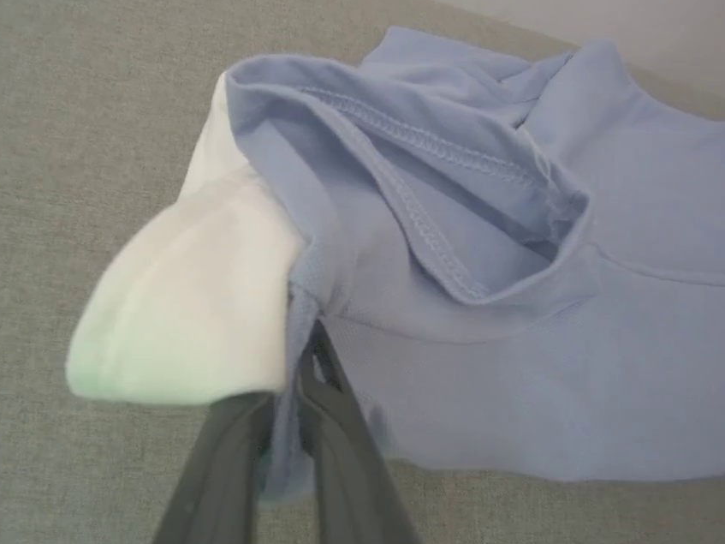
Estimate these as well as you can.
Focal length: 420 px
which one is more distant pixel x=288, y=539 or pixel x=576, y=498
pixel x=576, y=498
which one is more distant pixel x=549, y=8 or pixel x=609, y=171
pixel x=549, y=8
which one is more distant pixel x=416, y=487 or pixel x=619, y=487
pixel x=619, y=487
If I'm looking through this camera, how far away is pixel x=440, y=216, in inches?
9.1
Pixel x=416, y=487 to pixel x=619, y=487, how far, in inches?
4.4
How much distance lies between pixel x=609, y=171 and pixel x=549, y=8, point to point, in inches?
12.5
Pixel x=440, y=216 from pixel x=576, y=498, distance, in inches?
6.0
